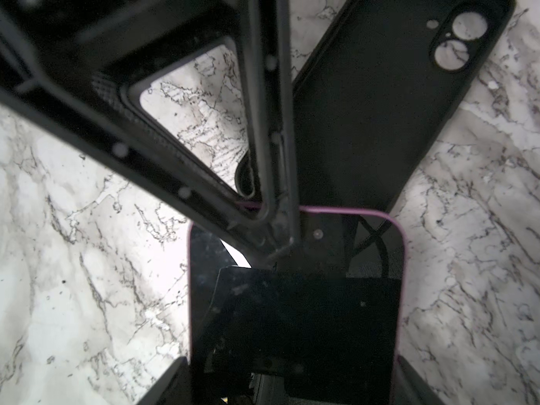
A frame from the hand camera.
In a 1x2 grid whose cells are indexed by decreasing x, which cell contains the marble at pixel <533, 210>, column 0 or column 1?
A. column 1
B. column 0
B
Would it be wrong to say the marble is in the left half of the picture?
A. no
B. yes
B
To centre the black phone case at pixel <378, 99>, which direction would be productive to pan, left or right?
A. right
B. left
A
